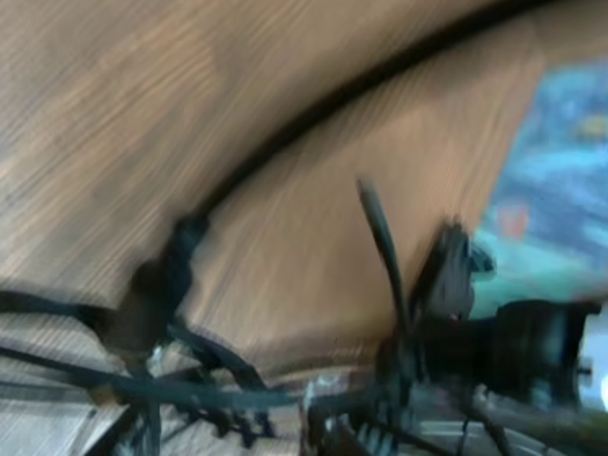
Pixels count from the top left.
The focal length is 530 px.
Which is the far one, the spot at column 431, row 420 or the spot at column 447, row 77? Use a full sentence.
Of the spot at column 431, row 420 and the spot at column 447, row 77, the camera is farther from the spot at column 447, row 77.

Which is the far one, the spot at column 132, row 179 or the spot at column 33, row 272? Use a full sentence.
Of the spot at column 132, row 179 and the spot at column 33, row 272, the camera is farther from the spot at column 132, row 179.

Which is the far one, the spot at column 447, row 18 or the spot at column 294, row 217? Use a full sentence.
Of the spot at column 447, row 18 and the spot at column 294, row 217, the camera is farther from the spot at column 447, row 18.

